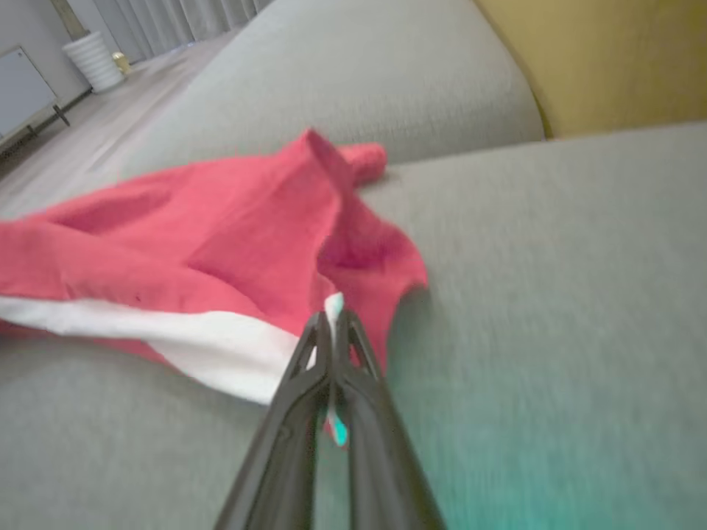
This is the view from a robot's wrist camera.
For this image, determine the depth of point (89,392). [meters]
It's roughly 0.156 meters from the lens.
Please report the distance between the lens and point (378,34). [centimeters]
About 53.2 centimeters from the camera.
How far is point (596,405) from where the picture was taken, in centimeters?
11.0 centimeters or so.
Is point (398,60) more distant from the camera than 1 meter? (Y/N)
N
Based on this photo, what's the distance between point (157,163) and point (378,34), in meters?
Best guess: 0.352 meters.
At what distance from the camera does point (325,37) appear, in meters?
Close to 0.562 meters.
